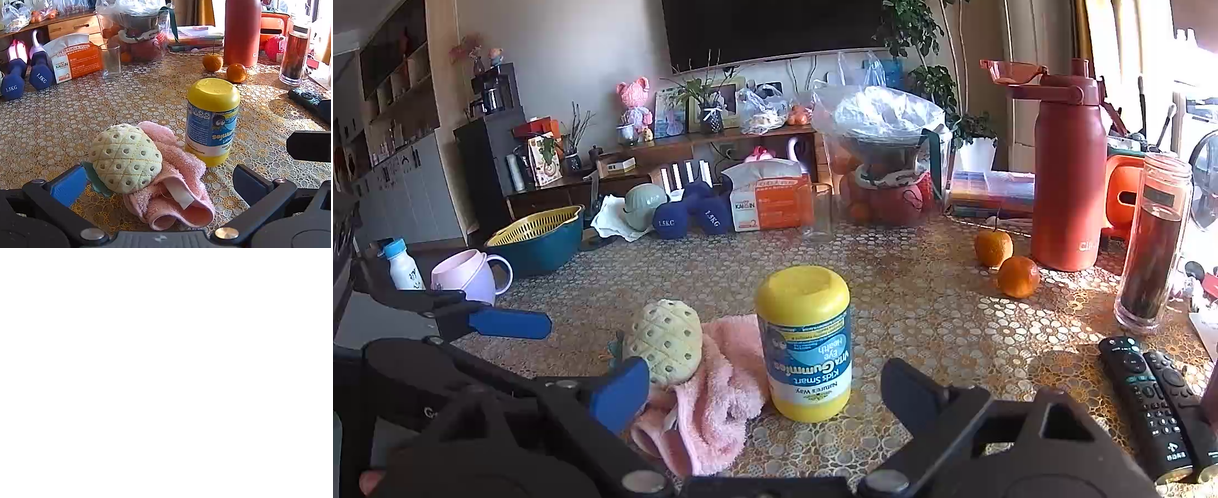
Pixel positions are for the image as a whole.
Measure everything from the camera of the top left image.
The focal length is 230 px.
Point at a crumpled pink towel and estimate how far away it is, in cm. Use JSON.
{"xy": [178, 183], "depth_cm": 21.6}
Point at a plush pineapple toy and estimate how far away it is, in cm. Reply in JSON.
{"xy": [126, 156], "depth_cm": 22.0}
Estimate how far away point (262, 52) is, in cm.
70.0
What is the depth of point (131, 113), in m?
0.41
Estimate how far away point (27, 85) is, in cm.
53.4
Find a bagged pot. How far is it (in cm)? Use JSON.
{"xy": [135, 21], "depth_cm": 55.3}
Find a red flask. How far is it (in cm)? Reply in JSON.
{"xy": [242, 21], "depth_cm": 52.6}
